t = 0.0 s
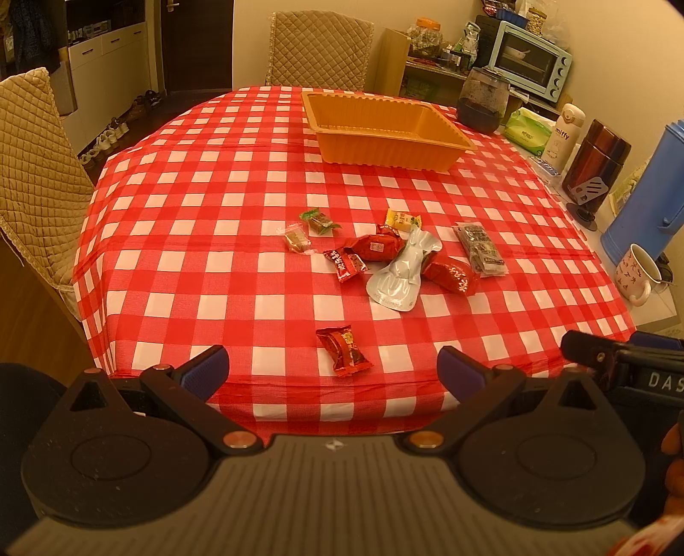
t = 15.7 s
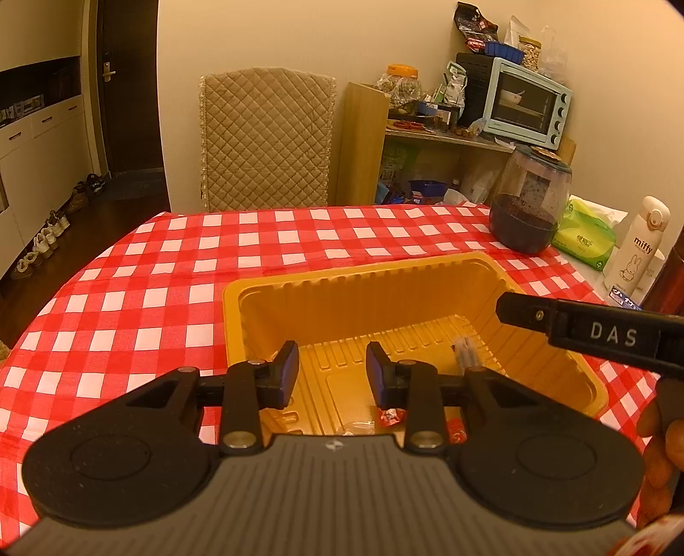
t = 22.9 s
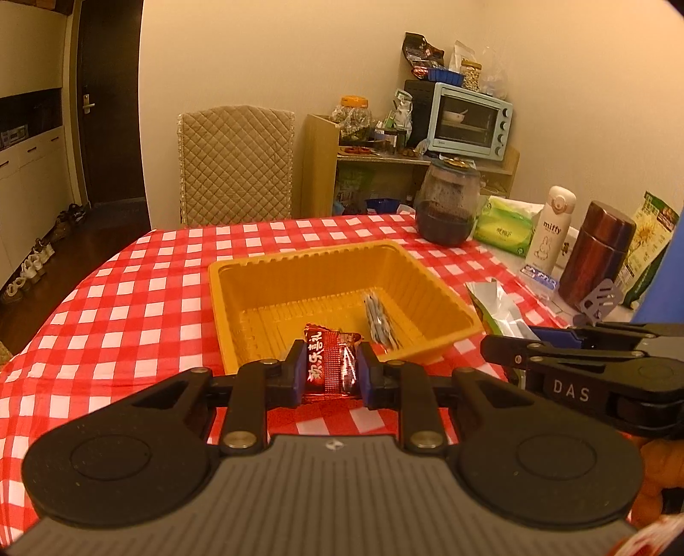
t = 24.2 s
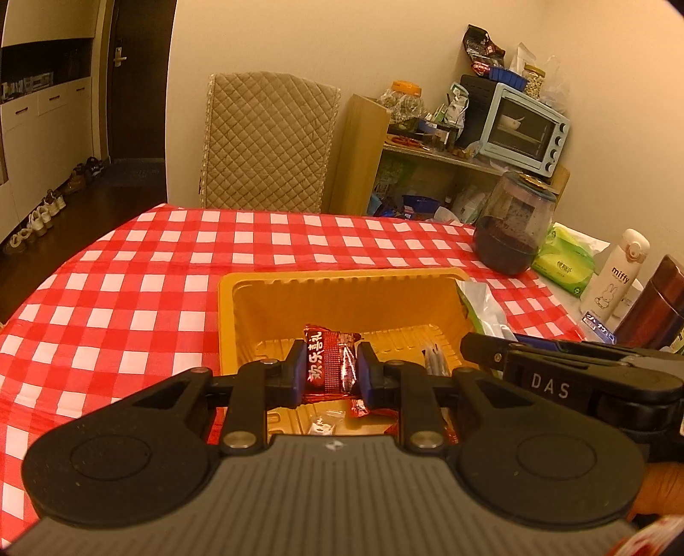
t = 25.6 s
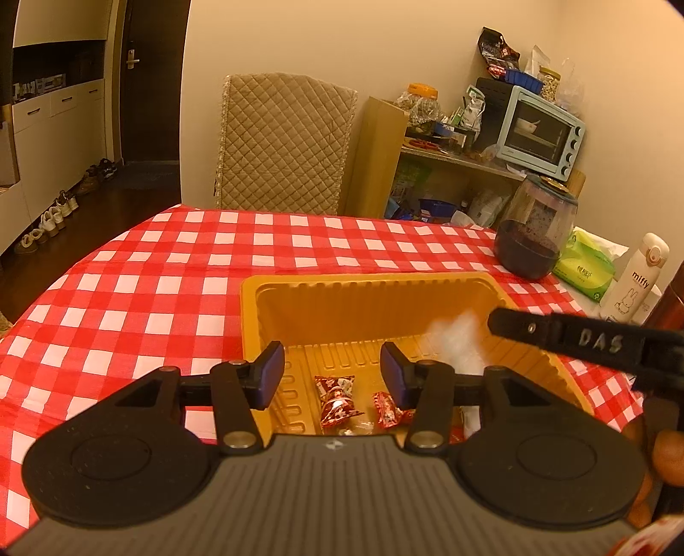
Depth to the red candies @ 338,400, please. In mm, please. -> 239 mm
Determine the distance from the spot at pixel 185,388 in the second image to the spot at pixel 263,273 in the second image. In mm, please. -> 289 mm
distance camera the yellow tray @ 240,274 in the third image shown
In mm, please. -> 398 mm
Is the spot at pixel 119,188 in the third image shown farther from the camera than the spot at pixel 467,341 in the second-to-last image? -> yes
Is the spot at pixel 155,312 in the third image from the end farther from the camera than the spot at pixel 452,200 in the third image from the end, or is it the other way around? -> the spot at pixel 452,200 in the third image from the end
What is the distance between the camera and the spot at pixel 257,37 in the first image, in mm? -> 1218 mm
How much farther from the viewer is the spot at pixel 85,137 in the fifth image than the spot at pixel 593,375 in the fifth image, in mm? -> 1529 mm
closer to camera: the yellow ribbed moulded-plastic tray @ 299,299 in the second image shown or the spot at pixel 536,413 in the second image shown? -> the spot at pixel 536,413 in the second image shown
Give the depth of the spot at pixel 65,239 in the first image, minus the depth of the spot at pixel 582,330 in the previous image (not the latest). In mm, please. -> 324 mm
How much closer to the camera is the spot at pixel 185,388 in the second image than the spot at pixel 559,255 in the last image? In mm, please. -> 364 mm
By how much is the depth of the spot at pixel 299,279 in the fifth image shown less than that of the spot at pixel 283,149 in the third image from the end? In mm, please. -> 847 mm
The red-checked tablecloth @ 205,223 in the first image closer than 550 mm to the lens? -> yes
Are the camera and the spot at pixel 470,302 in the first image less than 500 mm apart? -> yes
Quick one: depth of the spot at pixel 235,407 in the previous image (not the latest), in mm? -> 72 mm
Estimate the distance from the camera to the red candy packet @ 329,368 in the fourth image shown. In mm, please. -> 135 mm
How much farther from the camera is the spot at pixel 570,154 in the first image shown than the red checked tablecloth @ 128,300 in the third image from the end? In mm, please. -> 205 mm
